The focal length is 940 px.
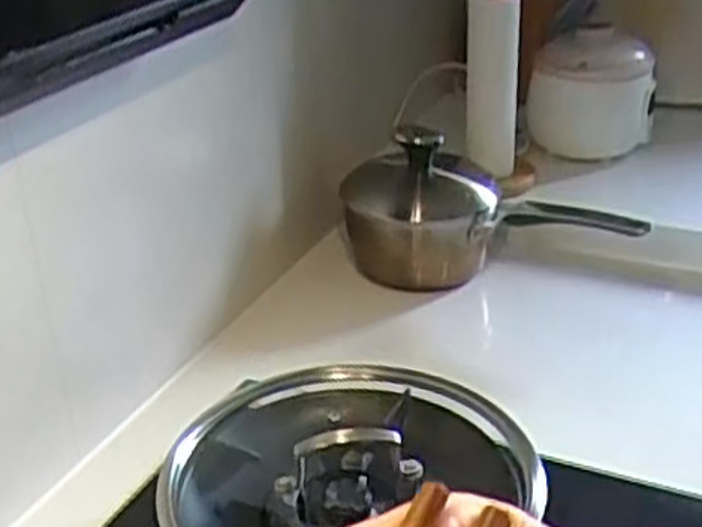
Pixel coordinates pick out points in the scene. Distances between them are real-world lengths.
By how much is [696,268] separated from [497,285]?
0.28 m

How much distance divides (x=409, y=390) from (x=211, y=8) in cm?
38.6

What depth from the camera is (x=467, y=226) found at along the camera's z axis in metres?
1.11

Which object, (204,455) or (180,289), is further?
(180,289)

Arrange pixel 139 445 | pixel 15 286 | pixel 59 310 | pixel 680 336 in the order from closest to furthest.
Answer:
1. pixel 15 286
2. pixel 59 310
3. pixel 139 445
4. pixel 680 336

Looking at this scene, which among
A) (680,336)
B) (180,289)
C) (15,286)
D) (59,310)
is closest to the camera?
(15,286)

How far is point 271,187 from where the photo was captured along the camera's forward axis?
3.574ft

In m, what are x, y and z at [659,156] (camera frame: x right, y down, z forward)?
(0.459, -0.159, 1.409)

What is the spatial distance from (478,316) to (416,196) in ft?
0.55

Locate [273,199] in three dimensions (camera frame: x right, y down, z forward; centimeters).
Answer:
(-9.2, -7.5, 111.1)

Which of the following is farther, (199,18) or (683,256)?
(683,256)

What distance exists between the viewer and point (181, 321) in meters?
1.30

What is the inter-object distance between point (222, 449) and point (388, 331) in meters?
0.41

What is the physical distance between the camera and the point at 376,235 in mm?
1069

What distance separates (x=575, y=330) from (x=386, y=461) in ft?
1.46

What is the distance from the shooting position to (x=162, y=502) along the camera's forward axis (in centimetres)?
67.4

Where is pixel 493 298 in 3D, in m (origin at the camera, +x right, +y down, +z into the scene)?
(0.171, 0.042, 1.137)

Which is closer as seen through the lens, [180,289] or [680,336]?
[680,336]

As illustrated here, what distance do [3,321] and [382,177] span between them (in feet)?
1.76

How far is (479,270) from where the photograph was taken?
3.789ft

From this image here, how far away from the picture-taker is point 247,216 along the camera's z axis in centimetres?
114.4

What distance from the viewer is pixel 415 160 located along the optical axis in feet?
3.71

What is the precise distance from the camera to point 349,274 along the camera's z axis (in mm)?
1190
